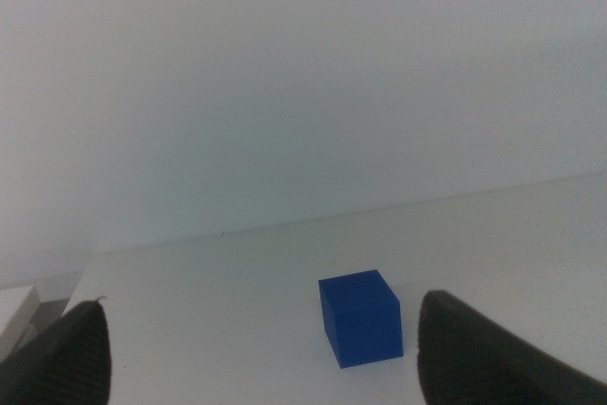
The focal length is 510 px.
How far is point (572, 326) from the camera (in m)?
0.395
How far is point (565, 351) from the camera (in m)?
0.373
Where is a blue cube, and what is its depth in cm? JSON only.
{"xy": [362, 318], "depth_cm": 37.4}
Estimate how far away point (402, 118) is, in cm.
60.5
